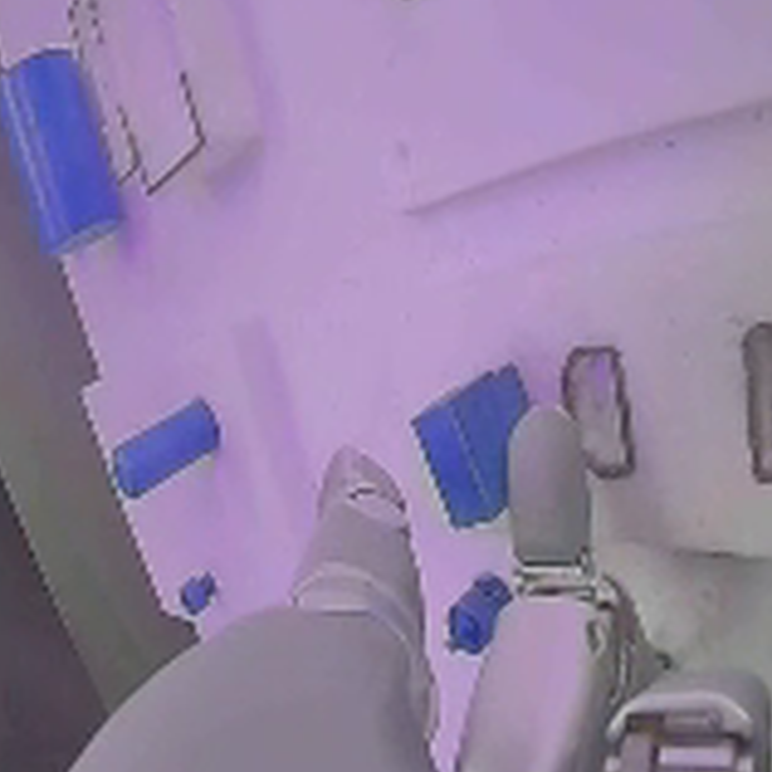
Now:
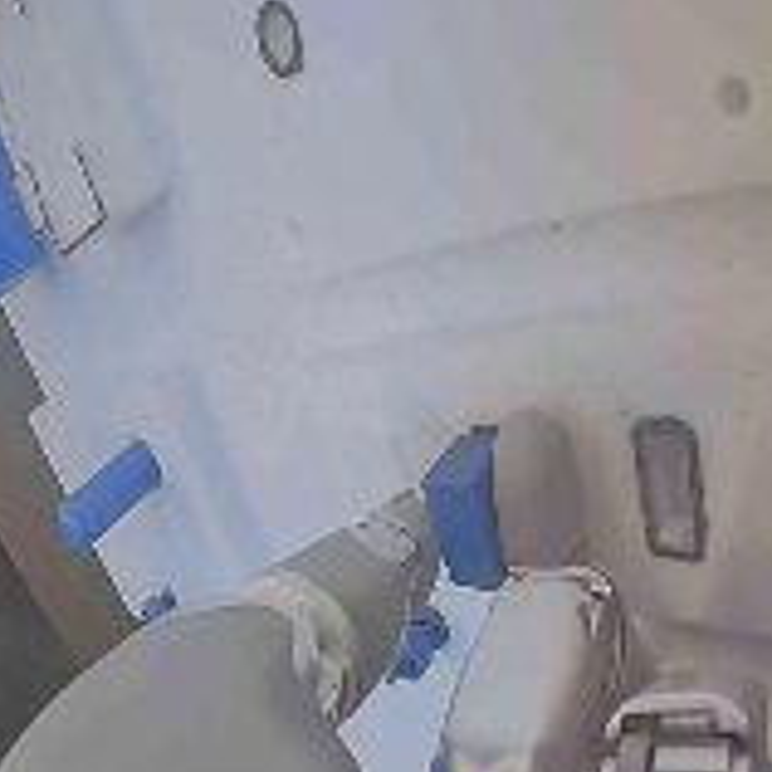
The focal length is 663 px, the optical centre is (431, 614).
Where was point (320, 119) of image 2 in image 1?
[440, 39]
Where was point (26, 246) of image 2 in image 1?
[105, 195]
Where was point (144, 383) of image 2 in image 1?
[214, 334]
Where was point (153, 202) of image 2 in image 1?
[248, 143]
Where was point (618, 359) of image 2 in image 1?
[730, 264]
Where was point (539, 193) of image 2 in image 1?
[661, 97]
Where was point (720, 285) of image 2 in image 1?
out of view
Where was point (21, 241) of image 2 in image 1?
[101, 190]
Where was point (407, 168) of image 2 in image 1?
[528, 79]
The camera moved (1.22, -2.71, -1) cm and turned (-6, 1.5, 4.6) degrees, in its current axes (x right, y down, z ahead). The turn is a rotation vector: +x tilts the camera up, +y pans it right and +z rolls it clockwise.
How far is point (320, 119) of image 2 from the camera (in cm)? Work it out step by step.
In image 1: (440, 39)
Lens distortion: too large to triangulate
Depth ≈ 11.2 cm
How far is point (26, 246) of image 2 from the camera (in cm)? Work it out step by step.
In image 1: (105, 195)
Lens distortion: too large to triangulate
Depth ≈ 20.4 cm
